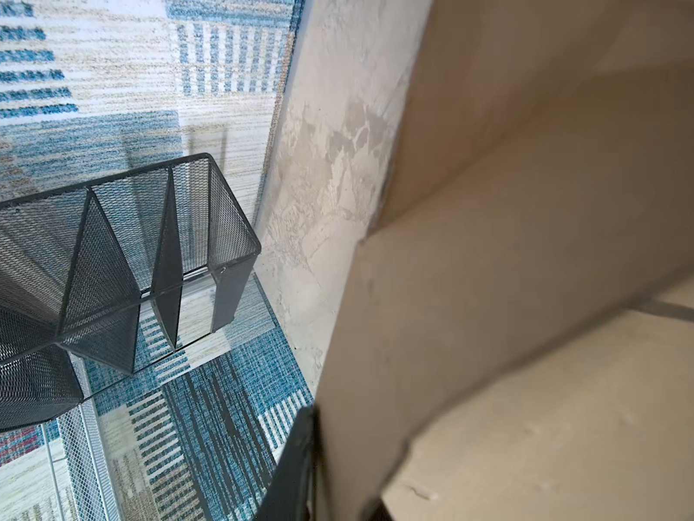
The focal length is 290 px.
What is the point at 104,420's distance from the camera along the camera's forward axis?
497 millimetres

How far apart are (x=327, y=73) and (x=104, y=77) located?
0.192 m

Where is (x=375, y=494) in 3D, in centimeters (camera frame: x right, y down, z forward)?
(0.6, 4.5, 6.2)

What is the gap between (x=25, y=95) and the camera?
0.692 feet

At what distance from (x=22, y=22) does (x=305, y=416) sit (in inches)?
11.84

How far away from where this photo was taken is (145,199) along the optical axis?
1.205ft

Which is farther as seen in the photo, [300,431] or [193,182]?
[193,182]

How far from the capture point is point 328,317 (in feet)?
1.315

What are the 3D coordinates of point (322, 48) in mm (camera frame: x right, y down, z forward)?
(-21, -165, 241)

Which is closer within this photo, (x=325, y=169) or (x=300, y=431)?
(x=300, y=431)

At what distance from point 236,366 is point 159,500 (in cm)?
23.7

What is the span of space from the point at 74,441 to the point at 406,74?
683 mm

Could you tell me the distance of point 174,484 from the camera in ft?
1.662

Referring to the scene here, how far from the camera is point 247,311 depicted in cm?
67.4

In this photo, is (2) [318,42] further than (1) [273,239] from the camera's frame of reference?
No

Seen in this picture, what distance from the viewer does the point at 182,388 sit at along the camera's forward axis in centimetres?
56.4

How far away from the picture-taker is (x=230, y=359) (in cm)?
62.0

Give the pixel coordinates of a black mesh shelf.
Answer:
(90,252)
